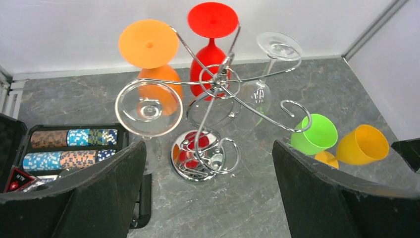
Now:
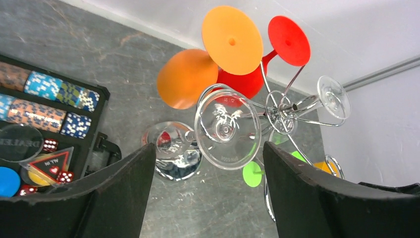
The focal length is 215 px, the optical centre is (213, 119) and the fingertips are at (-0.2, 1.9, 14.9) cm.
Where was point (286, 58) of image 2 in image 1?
[212, 35]
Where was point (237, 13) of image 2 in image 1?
[146, 22]
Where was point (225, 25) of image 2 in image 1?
[138, 35]
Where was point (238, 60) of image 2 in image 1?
[158, 56]
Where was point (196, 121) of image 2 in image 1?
[120, 111]
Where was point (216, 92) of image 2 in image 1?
[132, 86]
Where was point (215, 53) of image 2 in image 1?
[135, 60]
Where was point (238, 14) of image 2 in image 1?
[147, 22]
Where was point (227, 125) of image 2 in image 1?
[149, 106]
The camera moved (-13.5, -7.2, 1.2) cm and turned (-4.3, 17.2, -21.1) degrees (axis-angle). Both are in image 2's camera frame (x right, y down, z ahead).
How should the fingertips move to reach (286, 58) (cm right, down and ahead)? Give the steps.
In image 1: (212, 35)
Lens distortion: small
Corrected for the turn = (212, 35) rotated by (4.3, -17.2, 21.1) degrees = (182, 7)
Shift in x = 182 - 286 = -104 px
Pixels from centre = 182 - 213 = -31 px
Depth = (focal length * move right - pixels from centre * move ahead) / shift = (215 * (-13.5) - (-31) * 1.2) / (-104) = (-2902.5 - (-37.2)) / (-104) = -2865.3 / (-104) = 27.6 cm
Right of the camera = (x - centre x) * depth / focal length = (286 - 213) * 27.6 / 215 = 9.4 cm
Down from the camera = (y - centre y) * depth / focal length = (58 - 119) * 27.6 / 215 = -7.8 cm
Offset = (right, down, depth) - fingertips = (9.4, -7.8, 27.6) - (-0.2, 1.9, 14.9) = (9.6, -9.7, 12.7) cm
Would the fingertips close on that exact spot? no
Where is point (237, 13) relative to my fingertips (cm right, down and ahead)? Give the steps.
In image 1: (146, 22)
Lens distortion: small
Corrected for the turn = (146, 22) rotated by (4.3, -17.2, 21.1) degrees = (115, -46)
Shift in x = 115 - 237 = -122 px
Pixels from centre = 115 - 213 = -98 px
Depth = (focal length * move right - pixels from centre * move ahead) / shift = (215 * (-13.5) - (-98) * 1.2) / (-122) = (-2902.5 - (-117.6)) / (-122) = -2784.9 / (-122) = 22.8 cm
Right of the camera ≈ 2.6 cm
Down from the camera ≈ -11.4 cm
Offset = (right, down, depth) - fingertips = (2.6, -11.4, 22.8) - (-0.2, 1.9, 14.9) = (2.8, -13.3, 7.9) cm
Would the fingertips close on that exact spot? no
